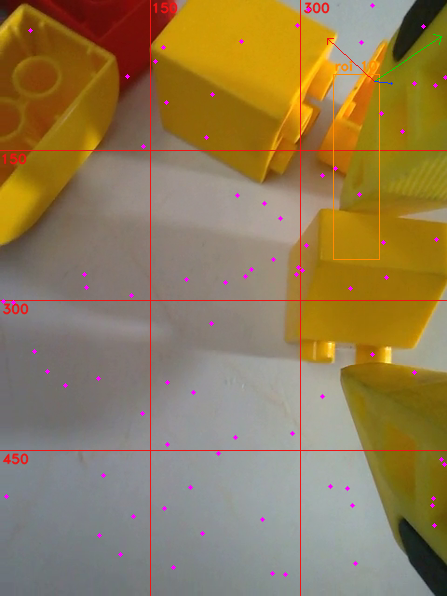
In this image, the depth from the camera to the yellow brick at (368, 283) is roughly 8.0 cm.
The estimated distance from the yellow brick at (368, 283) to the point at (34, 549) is 10.6 cm.
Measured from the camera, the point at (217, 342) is 10.7 cm away.
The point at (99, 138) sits 11.2 cm from the camera.
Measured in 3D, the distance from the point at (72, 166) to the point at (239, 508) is 10.8 cm.
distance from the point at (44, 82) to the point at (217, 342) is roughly 8.7 cm
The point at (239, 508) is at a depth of 9.8 cm.
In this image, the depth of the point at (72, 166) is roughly 10.7 cm.
